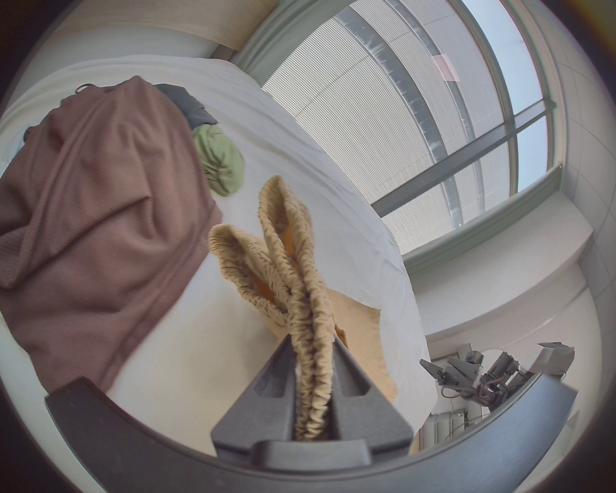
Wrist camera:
the point at column 449, row 237 camera distance:
143 centimeters
Euclidean the point at column 449, row 237–the point at column 226, row 189:
202 centimeters
camera-to-point at column 338, row 182 distance:
80 centimeters
depth reading for the point at column 188, row 164:
17 centimeters
more distant: the point at column 256, row 111 or the point at column 226, row 105:
The point at column 256, row 111
the point at column 277, row 148 depth value:
44 centimeters
straight-line distance the point at column 256, row 111 to the point at column 188, row 164:
48 centimeters
the point at column 226, row 189 camera range:
24 centimeters
